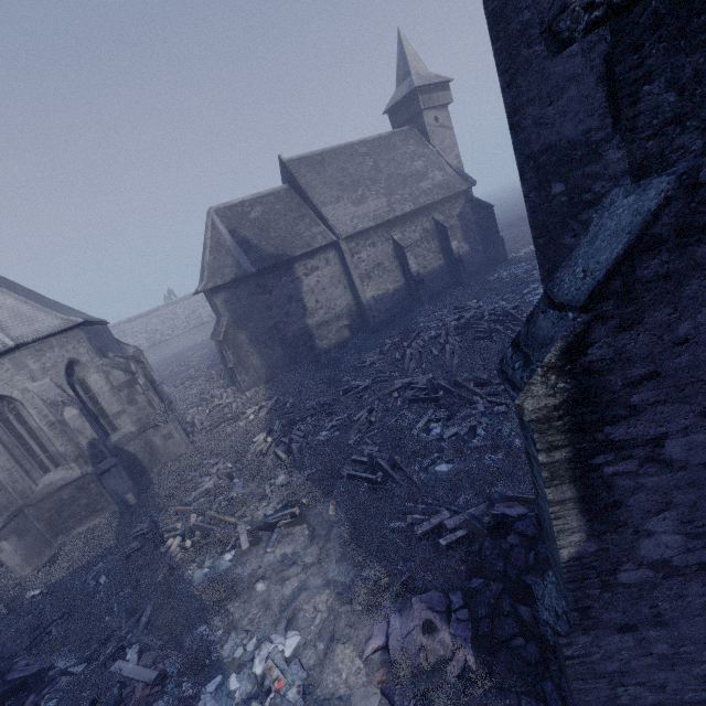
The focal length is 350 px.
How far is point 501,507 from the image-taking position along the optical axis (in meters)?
7.16

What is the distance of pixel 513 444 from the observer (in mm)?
9359

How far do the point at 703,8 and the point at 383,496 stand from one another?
9.48 metres

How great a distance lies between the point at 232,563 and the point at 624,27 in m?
11.7

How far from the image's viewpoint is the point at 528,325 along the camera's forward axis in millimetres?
3053

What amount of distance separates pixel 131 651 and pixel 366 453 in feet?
23.2

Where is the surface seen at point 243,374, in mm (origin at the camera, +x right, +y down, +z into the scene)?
(-7249, 1421, 23312)

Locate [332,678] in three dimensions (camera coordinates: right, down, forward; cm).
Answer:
(-35, 556, 602)

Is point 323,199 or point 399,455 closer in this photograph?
point 399,455

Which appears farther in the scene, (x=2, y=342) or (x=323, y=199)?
(x=323, y=199)

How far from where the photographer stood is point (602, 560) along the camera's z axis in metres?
3.18

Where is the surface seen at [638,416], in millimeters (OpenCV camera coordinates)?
(2144, 477, 2654)

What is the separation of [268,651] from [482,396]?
29.4 feet

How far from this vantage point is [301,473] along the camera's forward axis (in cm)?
1188

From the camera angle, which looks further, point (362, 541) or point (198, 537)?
point (198, 537)

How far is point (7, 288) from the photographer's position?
14.9 m

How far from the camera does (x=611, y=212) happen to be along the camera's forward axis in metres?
2.55

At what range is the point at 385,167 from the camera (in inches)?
1069

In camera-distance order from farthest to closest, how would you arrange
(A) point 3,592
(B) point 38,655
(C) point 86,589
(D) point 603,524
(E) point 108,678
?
(A) point 3,592 > (C) point 86,589 > (B) point 38,655 > (E) point 108,678 > (D) point 603,524

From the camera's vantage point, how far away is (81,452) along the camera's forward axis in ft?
44.7

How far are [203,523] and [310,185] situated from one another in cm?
2179

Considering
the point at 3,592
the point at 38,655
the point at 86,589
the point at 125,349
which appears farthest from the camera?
the point at 125,349

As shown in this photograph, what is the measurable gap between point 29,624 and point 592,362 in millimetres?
15112
